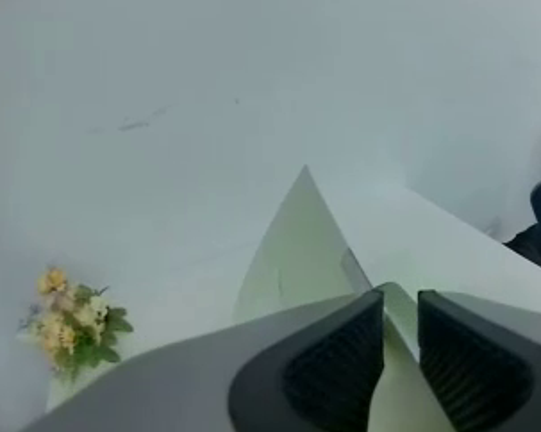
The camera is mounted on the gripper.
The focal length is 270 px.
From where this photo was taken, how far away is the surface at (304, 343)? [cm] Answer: Roughly 8.0 centimeters.
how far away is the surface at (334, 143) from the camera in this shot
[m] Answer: I'd estimate 0.533 meters.
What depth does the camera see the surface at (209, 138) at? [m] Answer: I'd estimate 0.486 meters.
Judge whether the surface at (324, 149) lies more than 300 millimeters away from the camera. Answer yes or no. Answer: yes
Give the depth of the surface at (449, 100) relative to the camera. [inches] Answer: About 20.8 inches.
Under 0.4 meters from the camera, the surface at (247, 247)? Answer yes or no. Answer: no
